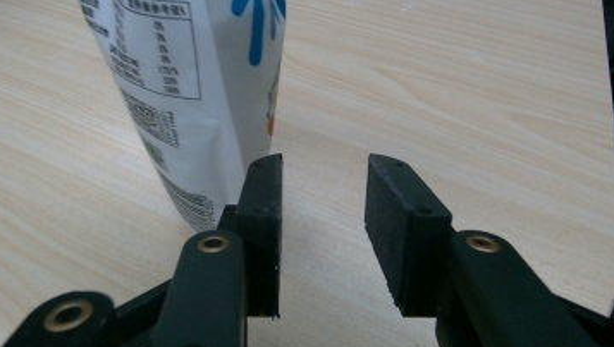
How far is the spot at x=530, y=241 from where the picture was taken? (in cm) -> 17.9
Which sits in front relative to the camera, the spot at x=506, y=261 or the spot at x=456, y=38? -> spot at x=506, y=261
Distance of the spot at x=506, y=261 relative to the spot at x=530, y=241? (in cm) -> 13.3
